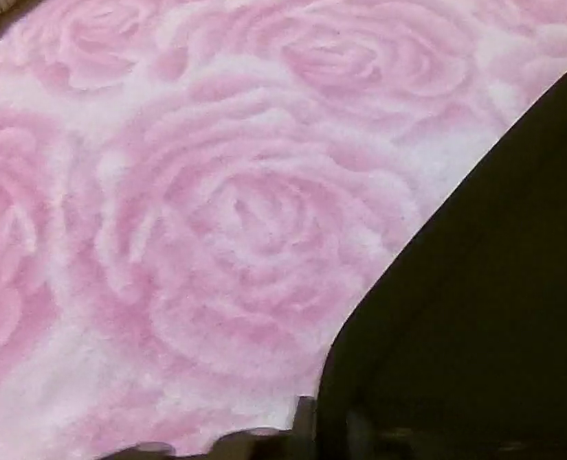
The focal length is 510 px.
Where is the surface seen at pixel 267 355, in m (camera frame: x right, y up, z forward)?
(-0.005, -0.039, 0.159)

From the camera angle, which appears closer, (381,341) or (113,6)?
(381,341)

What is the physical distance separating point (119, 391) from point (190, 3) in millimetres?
186

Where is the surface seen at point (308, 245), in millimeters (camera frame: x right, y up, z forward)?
(9, -5, 176)

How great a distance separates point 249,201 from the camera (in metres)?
0.185

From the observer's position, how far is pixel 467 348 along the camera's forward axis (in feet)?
0.495

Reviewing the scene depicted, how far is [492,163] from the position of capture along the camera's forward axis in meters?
0.181

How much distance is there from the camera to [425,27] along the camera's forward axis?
0.225 metres

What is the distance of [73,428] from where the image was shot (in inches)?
5.97

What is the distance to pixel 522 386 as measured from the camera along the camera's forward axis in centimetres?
14.3

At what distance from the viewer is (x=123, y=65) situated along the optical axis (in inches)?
8.79

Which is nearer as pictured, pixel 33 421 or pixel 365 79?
pixel 33 421

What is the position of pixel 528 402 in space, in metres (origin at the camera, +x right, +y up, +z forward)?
(0.076, -0.053, 0.141)

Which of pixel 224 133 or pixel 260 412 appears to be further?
pixel 224 133

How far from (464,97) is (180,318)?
0.143 metres

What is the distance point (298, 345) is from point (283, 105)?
9.8cm

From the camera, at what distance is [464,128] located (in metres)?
0.196

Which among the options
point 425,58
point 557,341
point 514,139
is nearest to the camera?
point 557,341

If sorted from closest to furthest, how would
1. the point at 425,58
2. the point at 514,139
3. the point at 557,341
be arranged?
the point at 557,341
the point at 514,139
the point at 425,58

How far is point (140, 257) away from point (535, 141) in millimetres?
154

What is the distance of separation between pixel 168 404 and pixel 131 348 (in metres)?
0.023

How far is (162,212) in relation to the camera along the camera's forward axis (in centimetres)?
18.6

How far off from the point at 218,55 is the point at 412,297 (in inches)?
5.39
